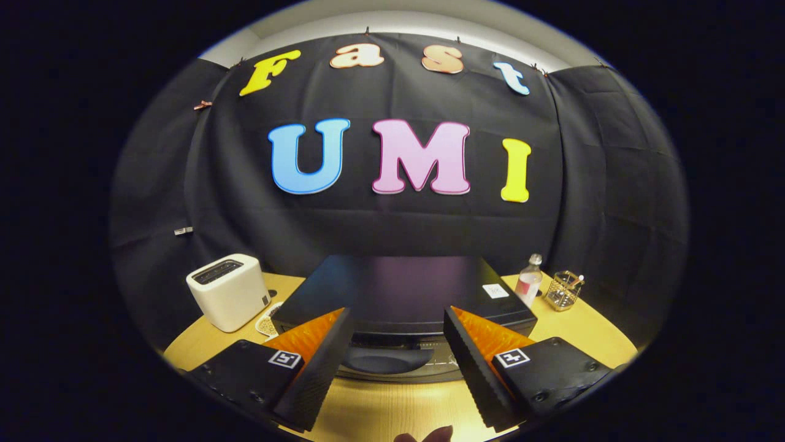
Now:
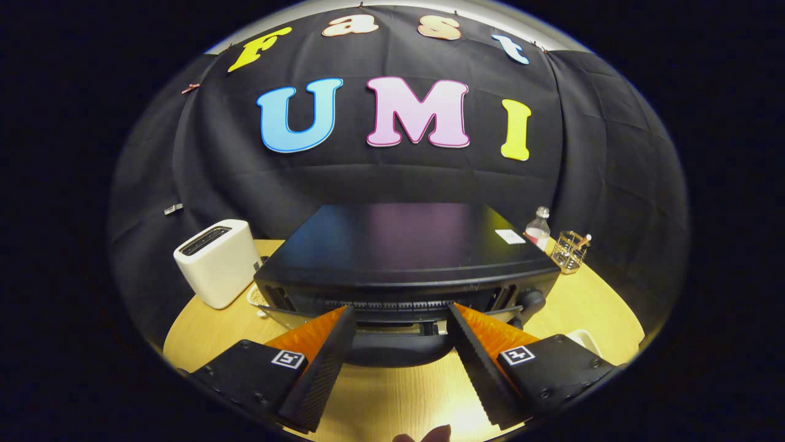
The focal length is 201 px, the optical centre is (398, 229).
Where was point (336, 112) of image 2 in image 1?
[344, 156]
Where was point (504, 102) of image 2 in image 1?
[504, 141]
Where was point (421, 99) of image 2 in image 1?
[424, 144]
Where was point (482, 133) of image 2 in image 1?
[483, 176]
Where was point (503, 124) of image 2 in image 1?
[503, 166]
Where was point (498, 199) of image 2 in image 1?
[498, 243]
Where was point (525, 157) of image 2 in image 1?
[524, 198]
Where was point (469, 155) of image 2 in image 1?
[469, 200]
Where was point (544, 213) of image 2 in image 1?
[537, 260]
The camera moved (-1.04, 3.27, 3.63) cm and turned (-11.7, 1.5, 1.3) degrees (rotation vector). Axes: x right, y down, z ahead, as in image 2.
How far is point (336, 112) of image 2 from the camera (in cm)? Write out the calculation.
Same point in image 1: (344, 156)
Lens distortion: too large to triangulate
Depth by eye: about 54.8 cm
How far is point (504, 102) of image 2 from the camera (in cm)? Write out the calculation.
Same point in image 1: (504, 141)
Lens distortion: too large to triangulate
Depth by eye: about 56.1 cm
